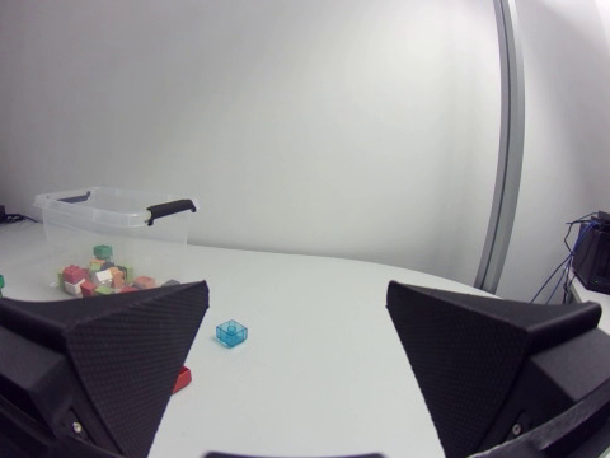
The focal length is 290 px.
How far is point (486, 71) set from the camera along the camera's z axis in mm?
734

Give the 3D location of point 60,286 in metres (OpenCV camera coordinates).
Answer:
(-0.465, 0.118, 0.397)

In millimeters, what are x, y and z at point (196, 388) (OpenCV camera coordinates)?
(-123, 185, 280)

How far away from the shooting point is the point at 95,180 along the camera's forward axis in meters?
0.731

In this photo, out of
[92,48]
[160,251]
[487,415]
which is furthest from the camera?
[92,48]

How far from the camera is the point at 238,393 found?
0.937 feet

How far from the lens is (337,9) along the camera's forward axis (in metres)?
0.667

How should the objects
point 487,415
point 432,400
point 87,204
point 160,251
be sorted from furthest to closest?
point 87,204
point 160,251
point 432,400
point 487,415

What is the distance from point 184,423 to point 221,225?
0.618 meters

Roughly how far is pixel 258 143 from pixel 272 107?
0.346 feet

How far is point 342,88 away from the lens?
2.395 ft

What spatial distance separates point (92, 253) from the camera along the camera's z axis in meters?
0.342

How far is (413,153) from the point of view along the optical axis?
2.584ft

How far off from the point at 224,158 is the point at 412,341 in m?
0.751

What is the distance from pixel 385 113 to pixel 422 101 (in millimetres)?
132

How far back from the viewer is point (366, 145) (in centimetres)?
77.4

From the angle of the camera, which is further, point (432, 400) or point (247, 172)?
point (247, 172)

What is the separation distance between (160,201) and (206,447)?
0.417 m

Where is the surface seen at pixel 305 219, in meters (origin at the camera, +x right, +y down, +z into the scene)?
(0.002, -0.027, 0.811)

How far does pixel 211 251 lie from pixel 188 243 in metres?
0.111

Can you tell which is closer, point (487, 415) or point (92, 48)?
point (487, 415)

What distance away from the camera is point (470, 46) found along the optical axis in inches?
27.94

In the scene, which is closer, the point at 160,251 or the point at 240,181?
the point at 160,251
